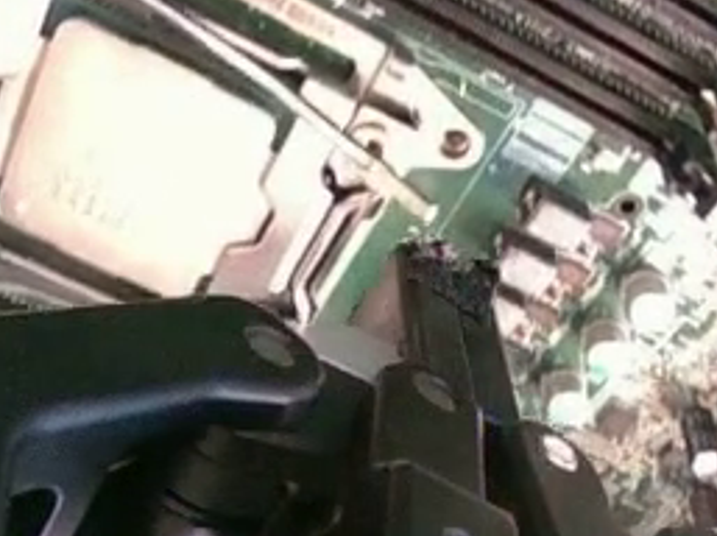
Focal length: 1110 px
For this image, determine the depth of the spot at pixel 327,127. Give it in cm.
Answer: 18.1 cm
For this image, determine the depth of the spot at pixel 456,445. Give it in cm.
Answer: 11.6 cm
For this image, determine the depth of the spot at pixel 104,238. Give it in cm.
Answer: 19.7 cm
